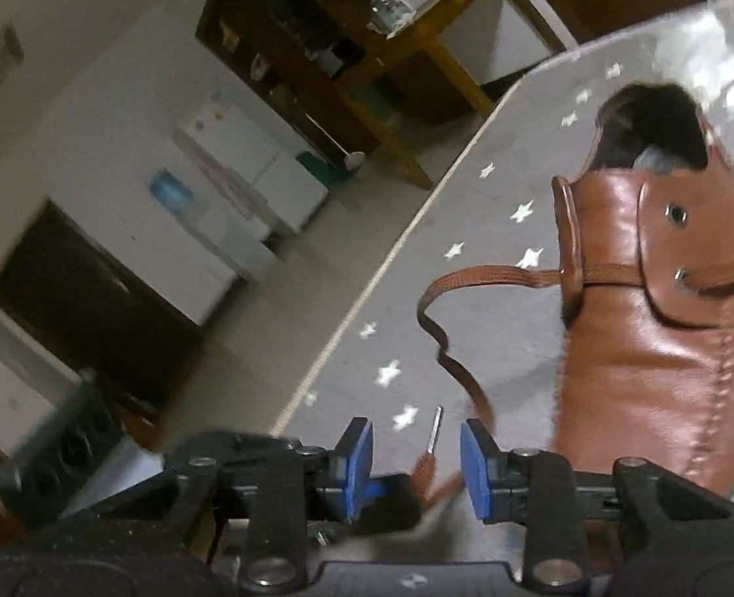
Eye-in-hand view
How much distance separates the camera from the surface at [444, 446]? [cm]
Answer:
Estimated at 29.1 centimeters.
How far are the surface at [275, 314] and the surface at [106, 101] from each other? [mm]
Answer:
Close to 2629 millimeters.
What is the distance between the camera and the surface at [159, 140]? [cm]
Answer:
Somewhere near 399.9 centimeters.
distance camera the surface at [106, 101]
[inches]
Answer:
Estimated at 146.0 inches.
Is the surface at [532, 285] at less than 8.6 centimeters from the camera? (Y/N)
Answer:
N
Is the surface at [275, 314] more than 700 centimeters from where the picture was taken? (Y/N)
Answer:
N
